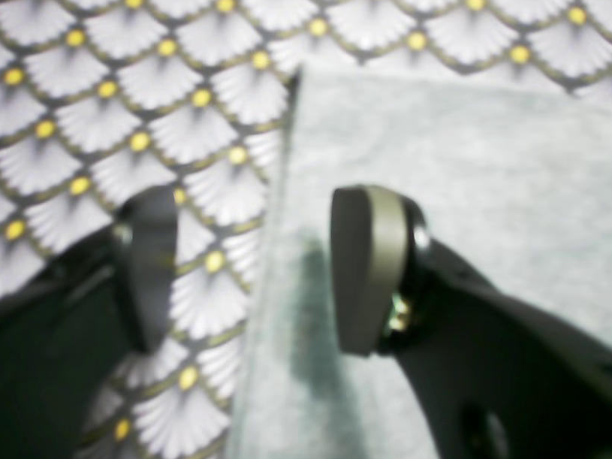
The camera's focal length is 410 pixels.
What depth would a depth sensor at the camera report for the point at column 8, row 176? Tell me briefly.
Somewhere near 14.4cm.
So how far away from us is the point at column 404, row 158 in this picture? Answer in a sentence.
I'd estimate 15.4cm.
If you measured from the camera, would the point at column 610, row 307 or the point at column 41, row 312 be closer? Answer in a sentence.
That's the point at column 41, row 312.
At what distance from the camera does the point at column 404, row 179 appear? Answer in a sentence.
That's 15.3cm.
